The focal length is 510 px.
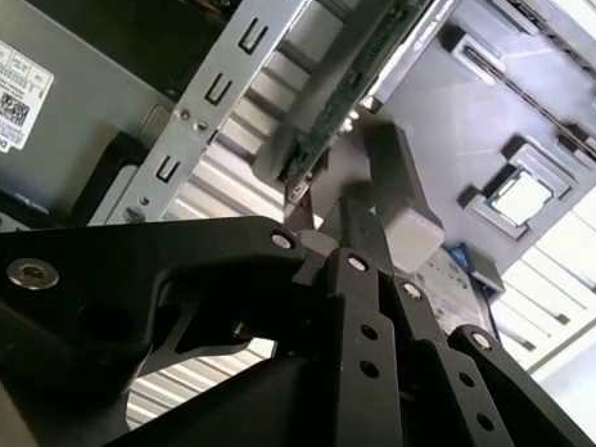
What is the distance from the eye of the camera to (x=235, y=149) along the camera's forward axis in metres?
0.376

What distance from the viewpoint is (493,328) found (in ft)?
1.118

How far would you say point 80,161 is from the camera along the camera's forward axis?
214 millimetres

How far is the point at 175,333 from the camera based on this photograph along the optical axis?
0.097 m

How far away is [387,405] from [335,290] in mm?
32

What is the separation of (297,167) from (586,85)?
200mm

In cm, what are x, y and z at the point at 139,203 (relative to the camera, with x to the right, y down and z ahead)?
(-6.2, -0.8, 20.5)

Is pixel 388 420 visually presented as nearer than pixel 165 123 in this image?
Yes

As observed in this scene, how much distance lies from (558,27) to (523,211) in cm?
12.5

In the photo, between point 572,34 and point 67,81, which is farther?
point 572,34

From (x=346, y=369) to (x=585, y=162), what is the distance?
33.2cm

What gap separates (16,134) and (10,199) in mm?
30

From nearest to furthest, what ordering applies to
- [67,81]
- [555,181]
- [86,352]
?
[86,352] < [67,81] < [555,181]

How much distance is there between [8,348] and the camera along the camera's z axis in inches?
2.68

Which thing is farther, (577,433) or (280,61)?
(280,61)

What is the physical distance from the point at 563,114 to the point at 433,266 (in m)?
0.136

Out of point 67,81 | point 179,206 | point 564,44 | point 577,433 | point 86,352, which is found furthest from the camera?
point 179,206

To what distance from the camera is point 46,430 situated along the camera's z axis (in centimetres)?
6.5

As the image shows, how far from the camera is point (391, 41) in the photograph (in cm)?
26.5

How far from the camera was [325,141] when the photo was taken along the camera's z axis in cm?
28.1

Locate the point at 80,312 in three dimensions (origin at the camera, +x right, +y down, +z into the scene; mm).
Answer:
(-30, 12, 72)

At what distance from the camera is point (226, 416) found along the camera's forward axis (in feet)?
0.227

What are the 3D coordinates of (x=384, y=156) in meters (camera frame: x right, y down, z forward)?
(0.056, -0.043, 0.328)
